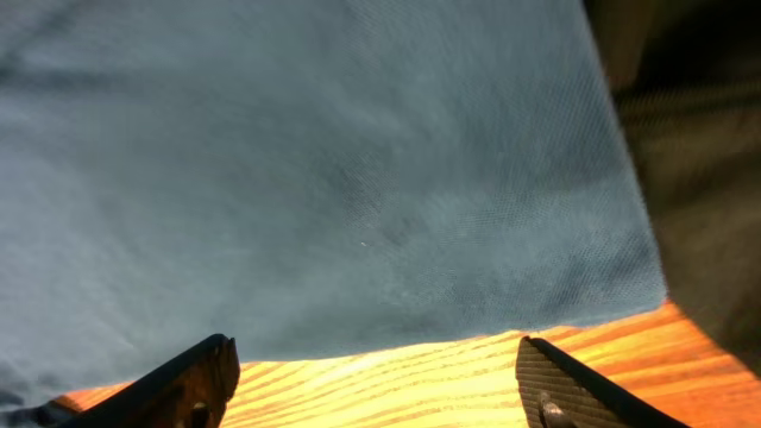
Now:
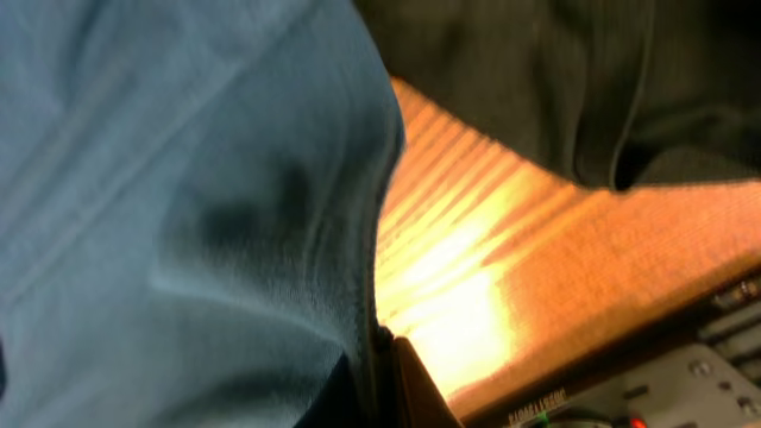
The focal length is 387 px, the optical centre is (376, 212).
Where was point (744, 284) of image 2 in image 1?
out of view
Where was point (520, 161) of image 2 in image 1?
[679, 316]
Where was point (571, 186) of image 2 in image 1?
[731, 356]
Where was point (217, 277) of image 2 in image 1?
hidden
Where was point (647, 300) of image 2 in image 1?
out of view
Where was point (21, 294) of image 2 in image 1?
out of view
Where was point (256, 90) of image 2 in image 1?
[348, 147]
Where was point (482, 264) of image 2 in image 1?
hidden
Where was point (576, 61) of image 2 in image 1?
out of view
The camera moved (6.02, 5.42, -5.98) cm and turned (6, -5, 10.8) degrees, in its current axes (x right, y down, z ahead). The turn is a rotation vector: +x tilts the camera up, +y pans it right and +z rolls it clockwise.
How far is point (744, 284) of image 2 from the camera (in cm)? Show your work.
Same point in image 1: out of view, so can't triangulate
Depth ≈ 19.2 cm
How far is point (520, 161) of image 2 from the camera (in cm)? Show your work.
Same point in image 1: (679, 316)
Lens distortion: small
With the camera's turn undone = (679, 316) rotated by (-6, 5, -10.8) degrees = (768, 302)
Disparity in x = 768 − 520 = 248 px
Pixels from centre = 768 − 376 = 392 px
Depth = (focal length × move right − pixels from centre × move ahead) ÷ disparity = (387 × 6.02 − 392 × (-5.98)) ÷ 248 = (2329.74 − (-2344.16)) ÷ 248 = 4673.9 ÷ 248 = 18.8 cm
